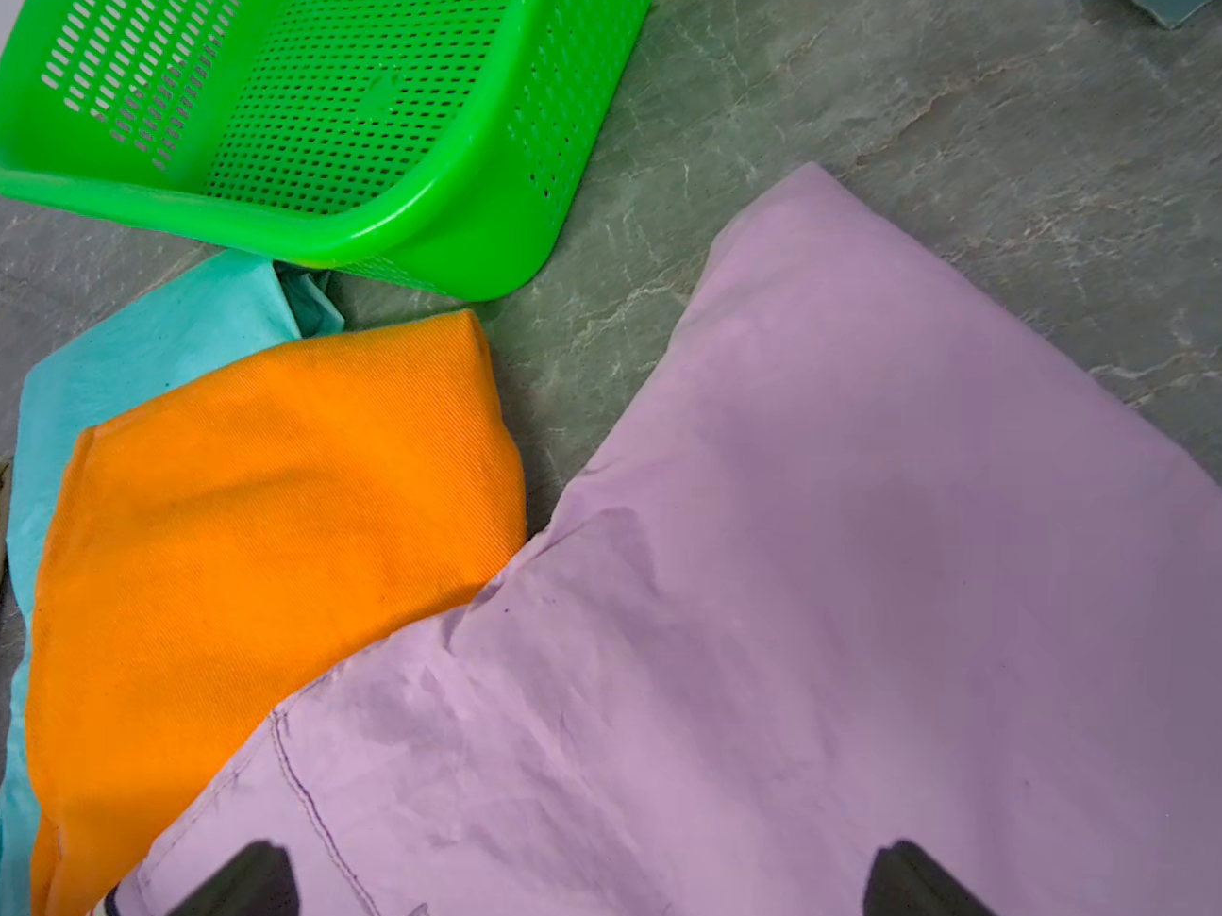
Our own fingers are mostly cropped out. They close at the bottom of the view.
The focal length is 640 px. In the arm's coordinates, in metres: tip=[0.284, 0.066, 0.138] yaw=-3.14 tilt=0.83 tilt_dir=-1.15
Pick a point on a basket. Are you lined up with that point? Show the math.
Basket: at (358, 123)
Where the gripper would land, going straight down: (713, 810)
Gap right in the picture ≈ -0.188 m
Gap up in the picture ≈ 0.327 m
Picture right, in the arm's axes = (cos(yaw), sin(yaw)) = (cos(-3.14), sin(-3.14)) = (-1.000, -0.002)
Picture up, in the arm's axes = (-sin(yaw), cos(yaw)) = (0.002, -1.000)
Move = gap right · picture right + gap up · picture up = -0.188 · (-1.000, -0.002) + 0.327 · (0.002, -1.000) = (0.189, -0.327) m
Goal = tip + move = (0.284, 0.066) + (0.189, -0.327) = (0.473, -0.261) m
Distance to move = √(0.189² + (-0.327)²) = 0.378 m
Lined up (within 0.02 m)? 0.378 ≥ 0.02, so no
